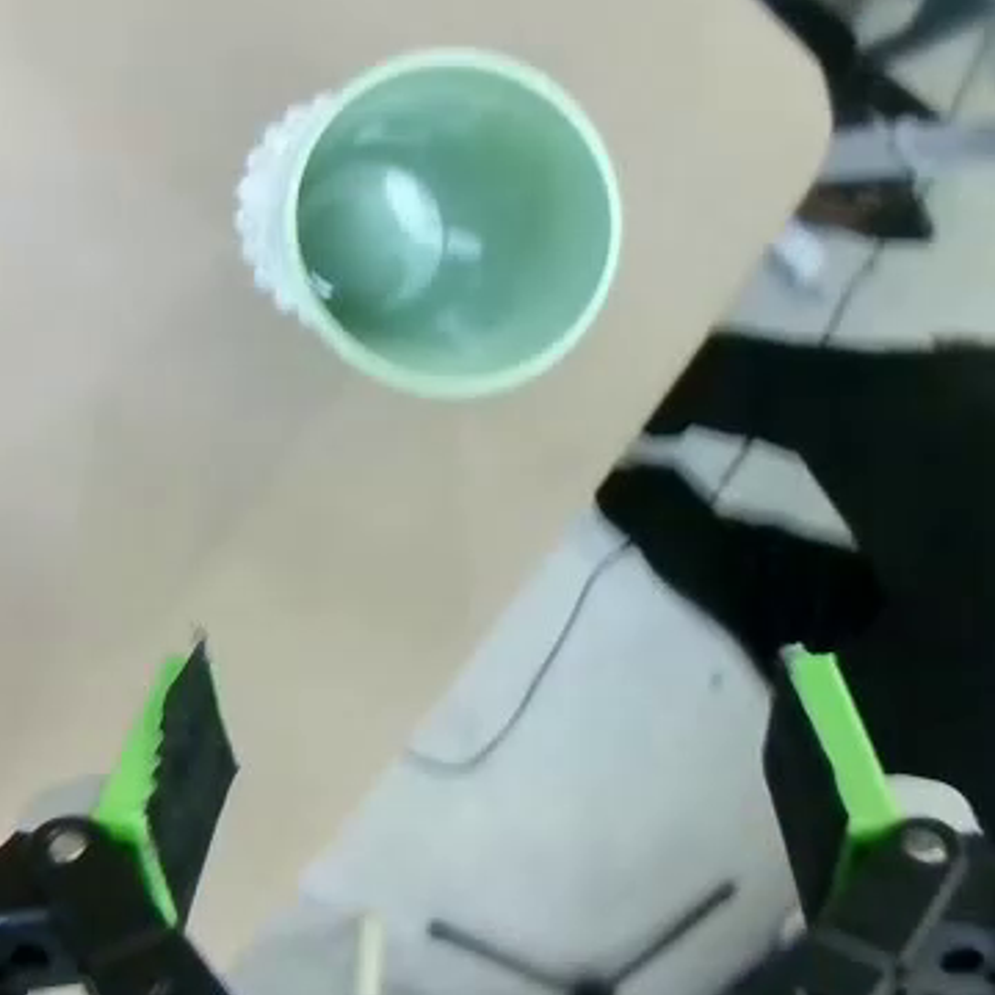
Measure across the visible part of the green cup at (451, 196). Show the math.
Real size ≈ 9.0 cm
Opposite edges: (451, 51), (451, 396)
Size in pixels = 396 - 51 = 345 px
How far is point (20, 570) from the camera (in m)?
0.384
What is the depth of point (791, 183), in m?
0.442
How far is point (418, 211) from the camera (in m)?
0.401
